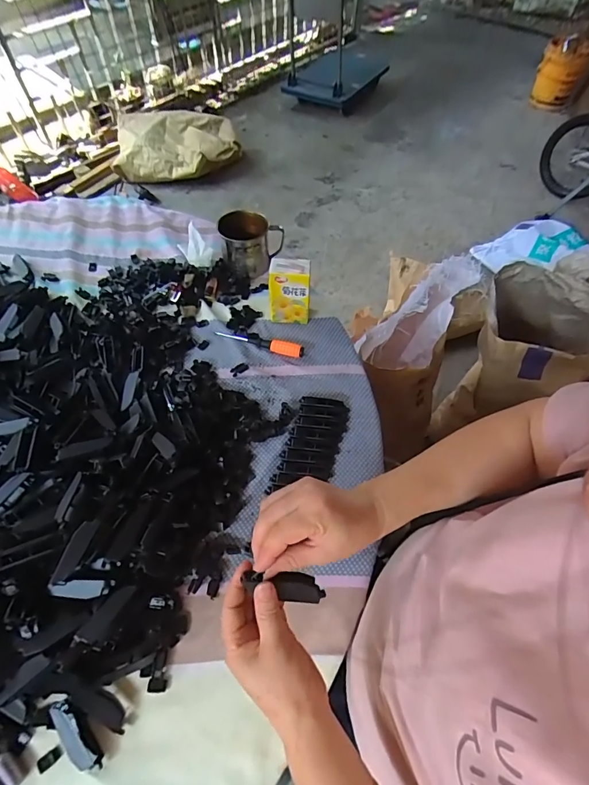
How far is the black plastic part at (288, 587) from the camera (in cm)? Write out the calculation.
Edge pixels: (243, 587), (324, 590)
True span ~ 7.0 cm
Span in the image = sqrt((324 - 243)**2 + (590 - 587)**2) = 81 px
Focal length ~ 410 px
Distance from the camera = focal length * true span / span in the image = 410 * 7.0 / 81 = 35.4 cm
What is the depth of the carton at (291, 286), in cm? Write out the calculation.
Edge pixels: (289, 258), (287, 323)
True span ~ 10.9 cm
Span in the image = sqrt((289 - 287)**2 + (323 - 258)**2) = 65 px
Distance from the camera = focal length * true span / span in the image = 410 * 10.9 / 65 = 68.8 cm
